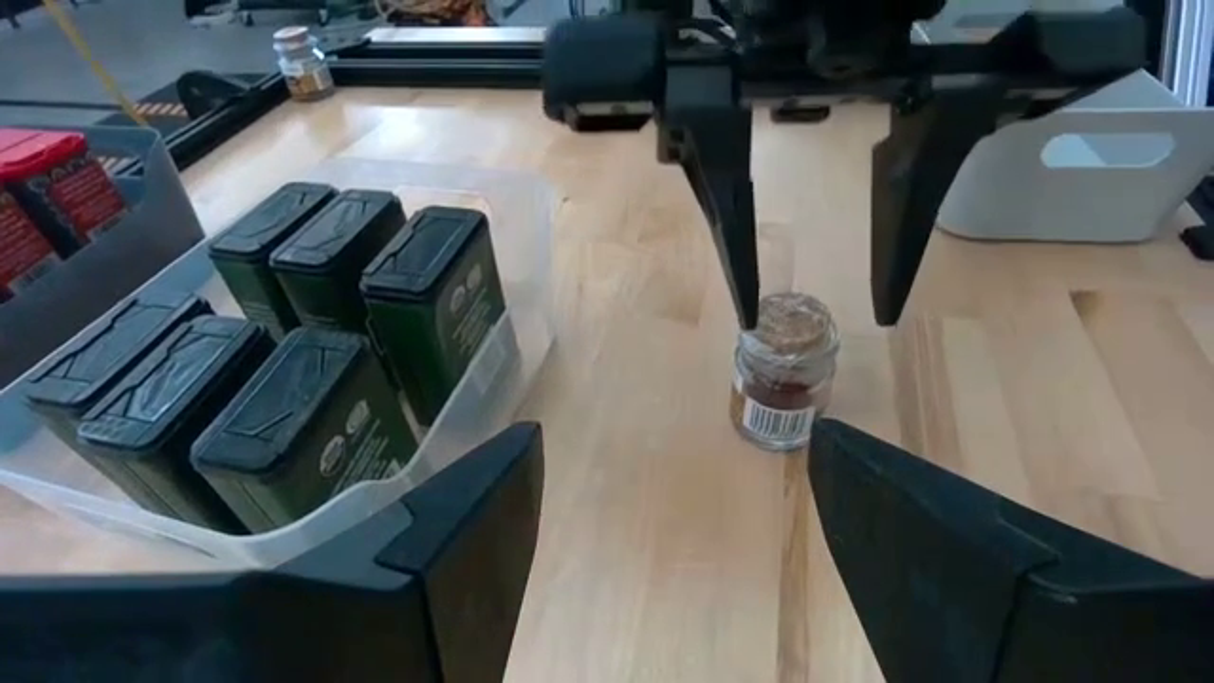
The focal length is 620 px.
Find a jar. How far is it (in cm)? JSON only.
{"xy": [786, 351], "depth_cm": 22.7}
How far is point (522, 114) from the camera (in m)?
0.537
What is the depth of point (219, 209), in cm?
45.2
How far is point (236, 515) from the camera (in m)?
0.204
